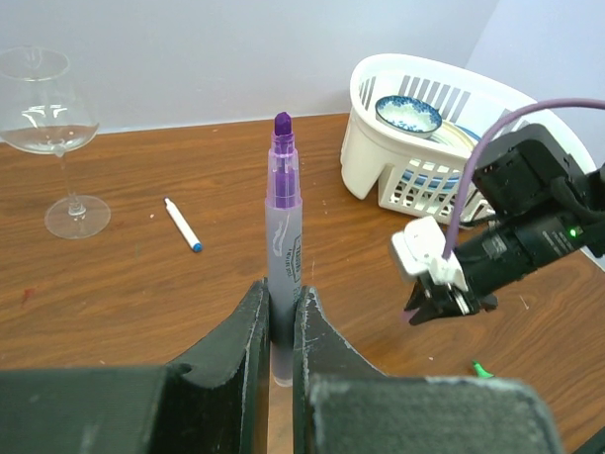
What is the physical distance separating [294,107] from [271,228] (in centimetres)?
73.0

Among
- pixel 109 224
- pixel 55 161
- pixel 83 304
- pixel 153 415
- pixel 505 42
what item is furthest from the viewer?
pixel 505 42

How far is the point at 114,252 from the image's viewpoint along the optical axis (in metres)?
0.50

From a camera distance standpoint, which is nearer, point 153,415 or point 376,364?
point 153,415

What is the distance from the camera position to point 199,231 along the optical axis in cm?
55.0

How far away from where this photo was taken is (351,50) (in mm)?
761

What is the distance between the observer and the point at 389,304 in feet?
1.75

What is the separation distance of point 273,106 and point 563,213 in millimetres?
581

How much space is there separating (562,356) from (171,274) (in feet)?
1.81

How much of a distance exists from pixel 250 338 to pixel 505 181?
1.001ft

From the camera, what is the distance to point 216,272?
1.672 feet

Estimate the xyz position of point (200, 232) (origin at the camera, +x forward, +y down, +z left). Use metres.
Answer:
(0.549, 0.008, 0.145)

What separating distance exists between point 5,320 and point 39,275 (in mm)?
61

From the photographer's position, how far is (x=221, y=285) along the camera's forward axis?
0.50 meters

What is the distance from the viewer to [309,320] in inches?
4.04

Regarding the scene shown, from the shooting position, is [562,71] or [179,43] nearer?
[179,43]

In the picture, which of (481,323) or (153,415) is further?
(481,323)

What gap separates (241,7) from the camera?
61.1cm

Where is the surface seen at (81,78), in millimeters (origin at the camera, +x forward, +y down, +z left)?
(584, -225, 335)

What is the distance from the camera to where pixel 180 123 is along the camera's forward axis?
71.1 cm

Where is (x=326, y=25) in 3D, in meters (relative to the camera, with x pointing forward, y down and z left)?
(0.699, -0.367, -0.044)

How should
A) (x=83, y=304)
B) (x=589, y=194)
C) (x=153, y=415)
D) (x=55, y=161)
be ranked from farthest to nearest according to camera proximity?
(x=55, y=161) > (x=83, y=304) > (x=589, y=194) > (x=153, y=415)

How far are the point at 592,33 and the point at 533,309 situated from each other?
0.52 metres
